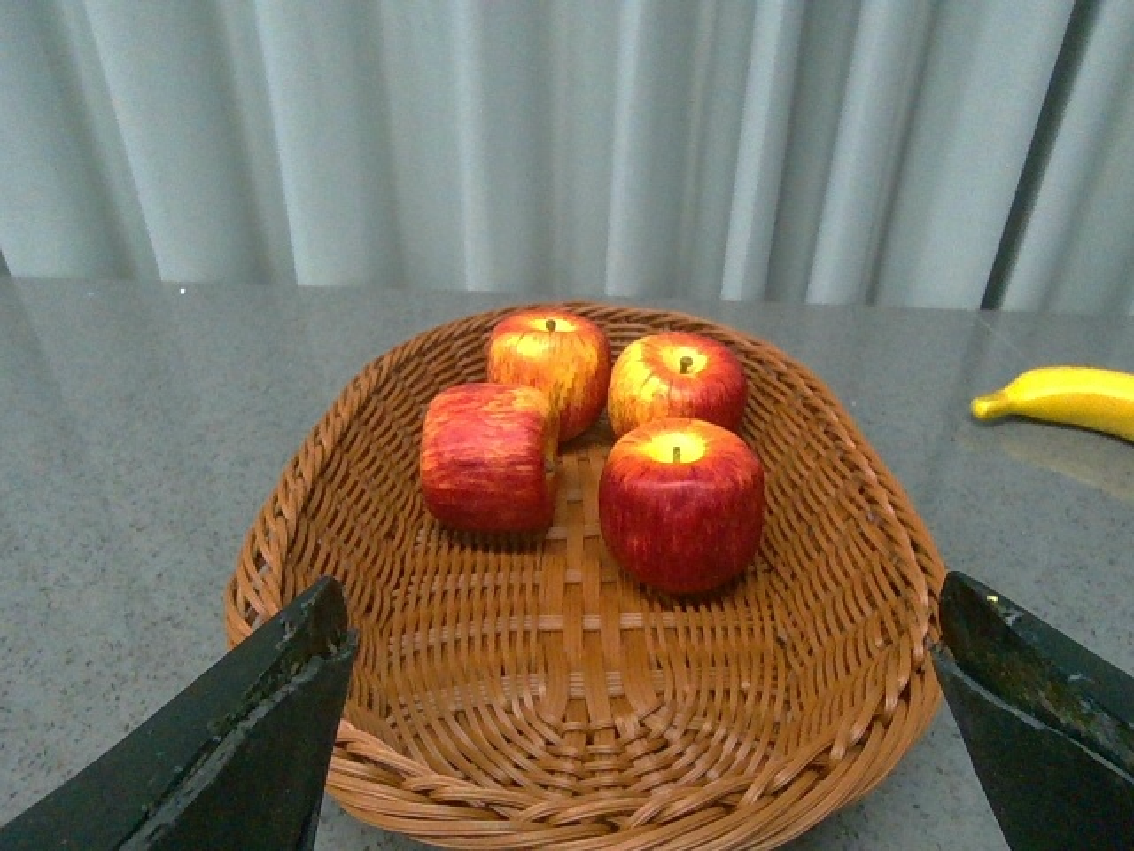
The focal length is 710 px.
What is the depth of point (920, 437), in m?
0.446
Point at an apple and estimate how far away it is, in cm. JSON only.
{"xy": [683, 506], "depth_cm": 26.0}
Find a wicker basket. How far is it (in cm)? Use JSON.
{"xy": [541, 704], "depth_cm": 25.1}
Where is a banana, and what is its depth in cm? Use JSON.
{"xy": [1088, 398], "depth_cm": 44.2}
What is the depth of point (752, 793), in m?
0.162
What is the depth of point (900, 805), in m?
0.228
